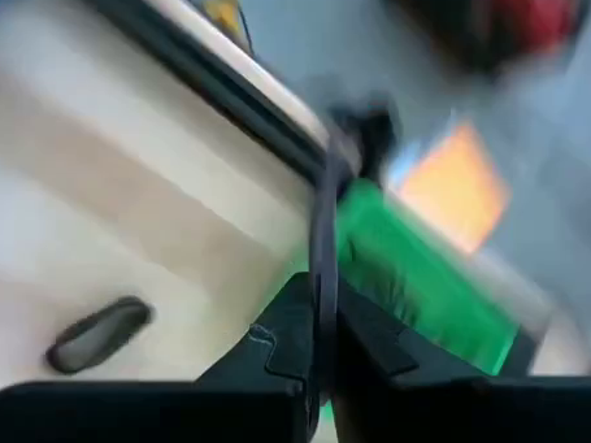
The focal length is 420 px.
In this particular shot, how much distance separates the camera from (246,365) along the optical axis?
61 mm

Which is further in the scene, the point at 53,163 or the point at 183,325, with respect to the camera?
the point at 183,325

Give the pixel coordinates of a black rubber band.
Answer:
[322,263]

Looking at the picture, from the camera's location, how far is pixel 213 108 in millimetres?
262

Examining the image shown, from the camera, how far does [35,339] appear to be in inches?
8.31

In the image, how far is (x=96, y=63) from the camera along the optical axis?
231mm

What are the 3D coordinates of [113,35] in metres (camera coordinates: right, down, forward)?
(-0.103, -0.105, 0.236)

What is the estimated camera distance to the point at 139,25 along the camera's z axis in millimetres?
230

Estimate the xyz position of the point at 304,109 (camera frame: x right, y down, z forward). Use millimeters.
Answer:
(6, -74, 282)

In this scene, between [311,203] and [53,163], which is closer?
[53,163]

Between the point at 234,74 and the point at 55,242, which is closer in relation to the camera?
the point at 55,242

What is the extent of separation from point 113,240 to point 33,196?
4.6cm

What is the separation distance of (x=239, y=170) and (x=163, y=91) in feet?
0.21

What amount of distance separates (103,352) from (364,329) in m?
0.19

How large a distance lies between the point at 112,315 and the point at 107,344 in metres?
0.01

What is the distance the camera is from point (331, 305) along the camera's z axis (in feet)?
0.29

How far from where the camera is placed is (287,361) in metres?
0.06

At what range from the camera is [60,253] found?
8.60 inches
